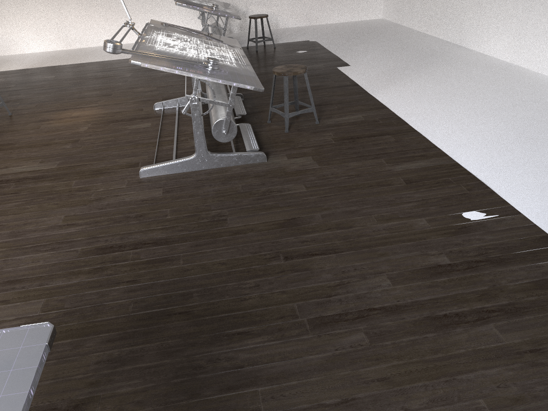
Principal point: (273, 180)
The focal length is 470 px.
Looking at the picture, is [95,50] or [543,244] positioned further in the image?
[95,50]

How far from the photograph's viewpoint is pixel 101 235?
2898 millimetres

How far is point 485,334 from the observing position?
199cm

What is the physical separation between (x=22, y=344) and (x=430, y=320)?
1.63 m

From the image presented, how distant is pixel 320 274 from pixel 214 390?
82 centimetres

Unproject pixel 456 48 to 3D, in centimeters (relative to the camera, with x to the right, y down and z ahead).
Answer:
(261, -189, 678)

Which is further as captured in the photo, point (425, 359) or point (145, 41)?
point (145, 41)

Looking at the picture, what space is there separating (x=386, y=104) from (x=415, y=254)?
2586 mm

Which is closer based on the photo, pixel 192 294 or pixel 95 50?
pixel 192 294

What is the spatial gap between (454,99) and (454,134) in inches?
38.1

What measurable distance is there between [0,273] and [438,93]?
4258 mm

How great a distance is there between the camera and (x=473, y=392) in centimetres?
174

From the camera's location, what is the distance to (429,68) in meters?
5.93

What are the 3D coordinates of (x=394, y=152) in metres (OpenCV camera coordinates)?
(0.94, -0.22, 3.70)

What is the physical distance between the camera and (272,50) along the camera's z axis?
7614mm

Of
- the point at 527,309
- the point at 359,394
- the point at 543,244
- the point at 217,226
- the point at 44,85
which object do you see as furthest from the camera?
the point at 44,85

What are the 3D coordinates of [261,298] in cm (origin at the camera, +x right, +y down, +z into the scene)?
(-6, 57, 228)

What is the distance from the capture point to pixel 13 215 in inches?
126

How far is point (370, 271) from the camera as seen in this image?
241cm

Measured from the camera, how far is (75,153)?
416 centimetres

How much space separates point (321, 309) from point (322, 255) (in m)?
0.42

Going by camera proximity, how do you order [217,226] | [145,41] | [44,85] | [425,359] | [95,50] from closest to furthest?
[425,359]
[217,226]
[145,41]
[44,85]
[95,50]

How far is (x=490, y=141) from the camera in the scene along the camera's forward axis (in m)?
3.78
